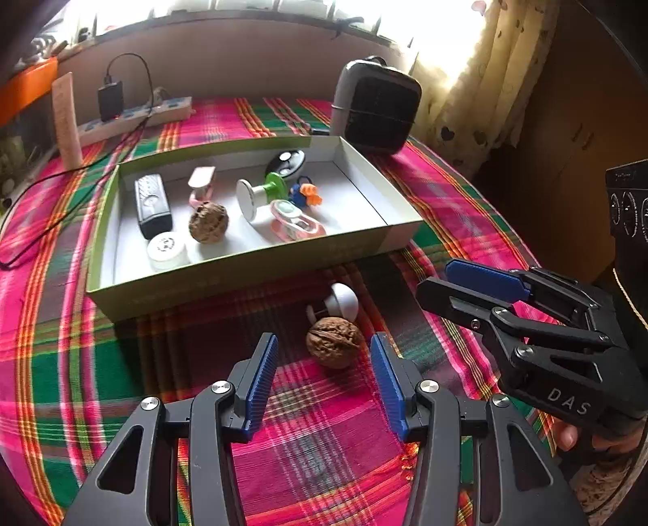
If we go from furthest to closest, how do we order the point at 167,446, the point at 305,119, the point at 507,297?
the point at 305,119 → the point at 507,297 → the point at 167,446

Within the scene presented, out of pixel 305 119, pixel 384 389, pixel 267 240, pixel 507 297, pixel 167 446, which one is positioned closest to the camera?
pixel 167 446

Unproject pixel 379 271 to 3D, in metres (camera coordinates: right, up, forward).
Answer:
(0.043, 0.002, 0.192)

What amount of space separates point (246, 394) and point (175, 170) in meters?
0.22

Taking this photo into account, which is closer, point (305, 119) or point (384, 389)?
point (384, 389)

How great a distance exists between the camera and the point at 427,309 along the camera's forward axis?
4.95 inches

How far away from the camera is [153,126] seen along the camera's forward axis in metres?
0.28

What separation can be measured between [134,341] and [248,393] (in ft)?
0.32

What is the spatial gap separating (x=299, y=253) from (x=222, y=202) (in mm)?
98

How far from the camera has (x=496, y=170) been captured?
2.539 ft

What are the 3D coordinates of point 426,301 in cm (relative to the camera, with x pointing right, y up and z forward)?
(5.4, -1.4, 12.4)

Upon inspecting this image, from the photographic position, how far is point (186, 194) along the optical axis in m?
0.19

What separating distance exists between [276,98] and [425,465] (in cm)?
59.9

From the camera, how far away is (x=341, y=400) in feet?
0.42

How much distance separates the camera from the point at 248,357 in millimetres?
131

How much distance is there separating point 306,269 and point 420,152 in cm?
37.9

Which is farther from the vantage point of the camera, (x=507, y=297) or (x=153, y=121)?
(x=153, y=121)

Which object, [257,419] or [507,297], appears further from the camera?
[507,297]

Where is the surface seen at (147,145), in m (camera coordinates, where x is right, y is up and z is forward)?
(-0.237, 0.174, 0.239)

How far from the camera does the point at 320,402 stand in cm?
12.5

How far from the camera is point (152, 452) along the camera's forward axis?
0.04m

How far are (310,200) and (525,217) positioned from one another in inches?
38.61

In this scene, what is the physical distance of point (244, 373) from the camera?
8.5cm
